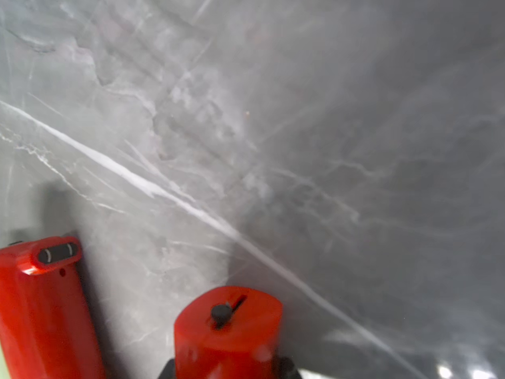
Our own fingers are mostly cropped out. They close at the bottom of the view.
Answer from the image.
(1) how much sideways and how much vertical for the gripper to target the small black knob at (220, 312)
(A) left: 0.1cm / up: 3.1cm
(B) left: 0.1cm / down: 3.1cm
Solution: A
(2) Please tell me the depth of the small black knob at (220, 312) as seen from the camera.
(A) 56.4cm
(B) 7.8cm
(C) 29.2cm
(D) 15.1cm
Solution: B
